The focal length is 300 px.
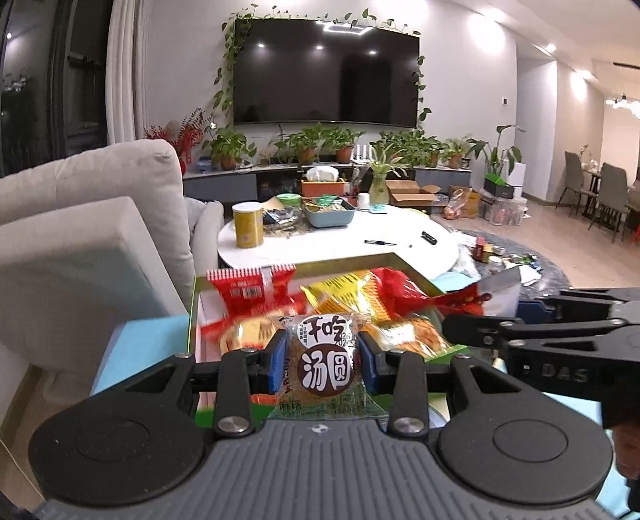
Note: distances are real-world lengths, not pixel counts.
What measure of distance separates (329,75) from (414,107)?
32.31 inches

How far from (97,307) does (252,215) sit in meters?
0.51

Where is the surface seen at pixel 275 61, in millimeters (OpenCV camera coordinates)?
(-344, -1598, 1914)

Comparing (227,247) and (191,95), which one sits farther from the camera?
(191,95)

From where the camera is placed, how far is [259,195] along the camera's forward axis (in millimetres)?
2238

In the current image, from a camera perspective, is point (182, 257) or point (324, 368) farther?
point (182, 257)

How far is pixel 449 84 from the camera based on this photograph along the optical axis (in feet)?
7.48

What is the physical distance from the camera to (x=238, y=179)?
211.5 centimetres

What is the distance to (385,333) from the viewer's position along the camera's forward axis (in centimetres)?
28.5

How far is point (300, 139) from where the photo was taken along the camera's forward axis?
2.17 meters

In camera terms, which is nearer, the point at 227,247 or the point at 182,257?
the point at 182,257

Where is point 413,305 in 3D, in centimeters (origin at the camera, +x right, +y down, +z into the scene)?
(10.7, 4.3, 33.0)

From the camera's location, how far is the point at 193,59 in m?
1.75

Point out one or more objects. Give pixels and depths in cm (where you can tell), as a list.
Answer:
- round brown snack packet (322, 362): 11.9 cm
- green box (195, 315)

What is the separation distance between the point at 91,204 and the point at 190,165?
6.783ft

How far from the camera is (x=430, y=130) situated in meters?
2.46

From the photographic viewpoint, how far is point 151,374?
0.08m

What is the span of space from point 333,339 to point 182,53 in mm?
2550
